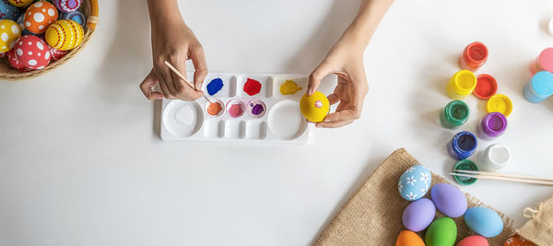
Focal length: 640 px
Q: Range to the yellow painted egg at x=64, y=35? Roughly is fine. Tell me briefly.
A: The camera is separated from the yellow painted egg at x=64, y=35 by 36 inches.
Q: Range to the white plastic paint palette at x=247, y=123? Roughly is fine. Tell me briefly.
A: The camera is separated from the white plastic paint palette at x=247, y=123 by 38 inches.
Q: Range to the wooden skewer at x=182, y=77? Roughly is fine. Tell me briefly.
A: The camera is separated from the wooden skewer at x=182, y=77 by 34 inches.
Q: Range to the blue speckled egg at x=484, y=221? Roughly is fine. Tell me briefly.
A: The camera is separated from the blue speckled egg at x=484, y=221 by 35 inches.
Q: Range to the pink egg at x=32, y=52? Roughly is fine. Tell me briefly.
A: The camera is separated from the pink egg at x=32, y=52 by 36 inches.
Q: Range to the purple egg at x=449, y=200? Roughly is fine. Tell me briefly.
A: The camera is separated from the purple egg at x=449, y=200 by 36 inches.
